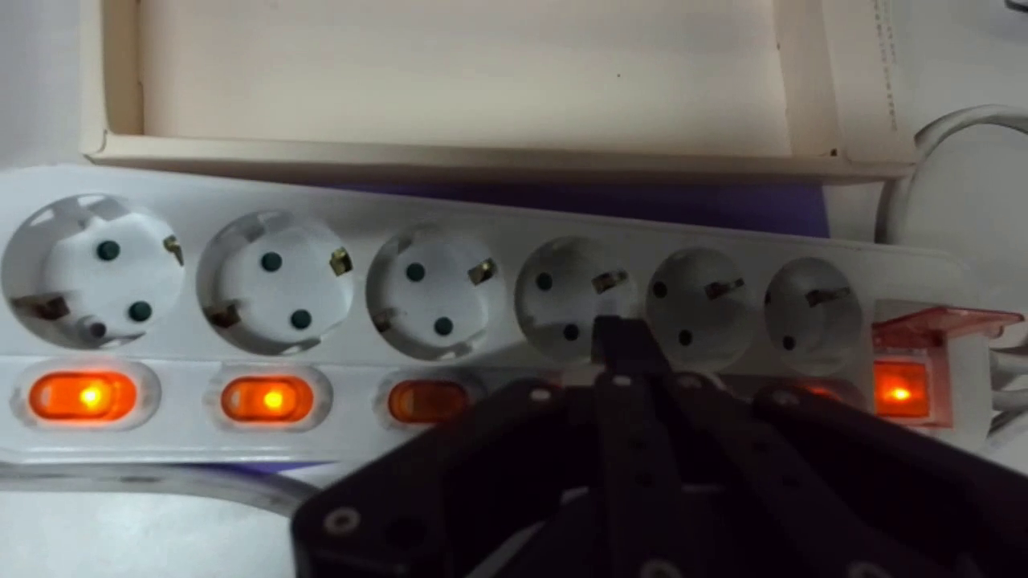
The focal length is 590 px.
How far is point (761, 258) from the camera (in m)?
0.188
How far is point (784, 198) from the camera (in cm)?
24.7
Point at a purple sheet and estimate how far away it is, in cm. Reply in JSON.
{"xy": [683, 205], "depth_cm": 23.3}
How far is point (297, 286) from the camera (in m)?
0.163
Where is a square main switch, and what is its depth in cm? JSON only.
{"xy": [901, 388], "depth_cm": 20.4}
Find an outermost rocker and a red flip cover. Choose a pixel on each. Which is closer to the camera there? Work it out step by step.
Outermost rocker: at (83, 395), depth ≈ 14.2 cm
Red flip cover: at (939, 323), depth ≈ 19.2 cm
Compare the depths: 14.2 < 19.2
Closer: outermost rocker
